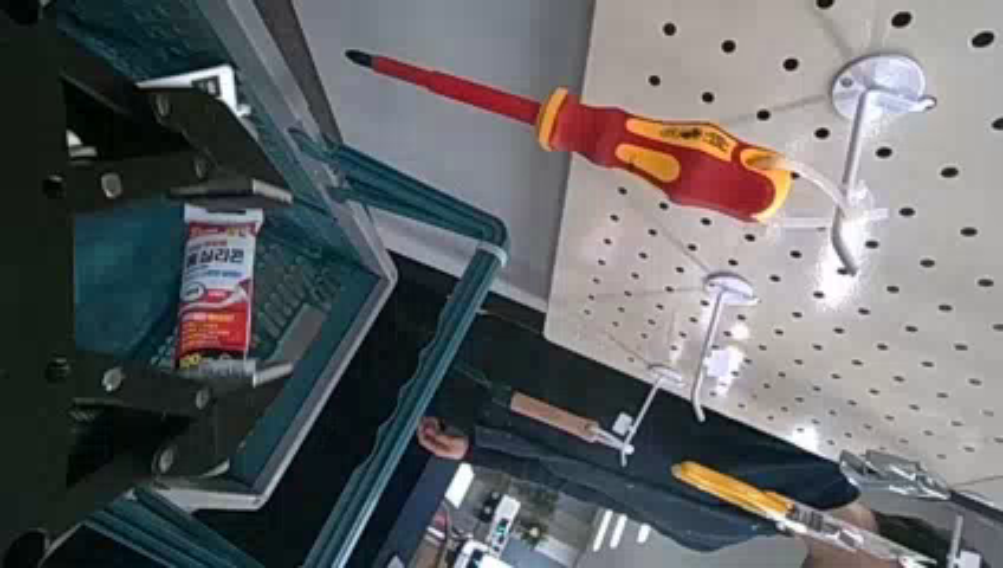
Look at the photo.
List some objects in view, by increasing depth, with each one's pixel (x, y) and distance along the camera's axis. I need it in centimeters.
red yellow screwdriver: [694, 164], 19.3 cm
white pegboard hook: [866, 91], 22.1 cm
white pegboard: [902, 356], 35.2 cm
white pegboard hook: [727, 287], 37.2 cm
teal plastic basket: [325, 256], 43.2 cm
yellow utility knife: [791, 514], 45.1 cm
white pegboard hook: [661, 375], 53.0 cm

